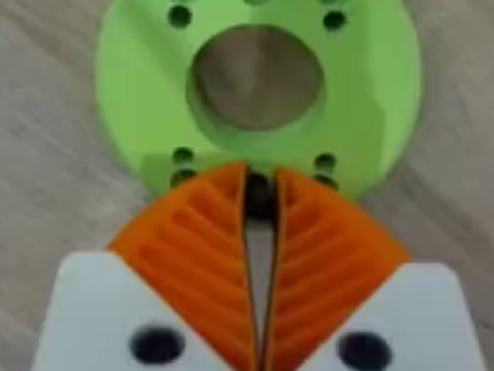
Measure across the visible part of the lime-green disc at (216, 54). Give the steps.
Real size ~ 9.0 cm
Opposite edges: (97, 51), (419, 60)
Size in the image = sqrt((419 - 97)**2 + (60 - 51)**2) = 322 px
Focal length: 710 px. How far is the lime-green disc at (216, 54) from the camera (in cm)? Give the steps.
Depth = focal length * real size / size in the image = 710 * 9.0 / 322 = 19.8 cm
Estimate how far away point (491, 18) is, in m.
0.197
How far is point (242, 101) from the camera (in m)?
0.211
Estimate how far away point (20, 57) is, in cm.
21.2
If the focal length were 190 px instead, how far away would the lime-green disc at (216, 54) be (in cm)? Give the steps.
Depth = focal length * real size / size in the image = 190 * 9.0 / 322 = 5.3 cm
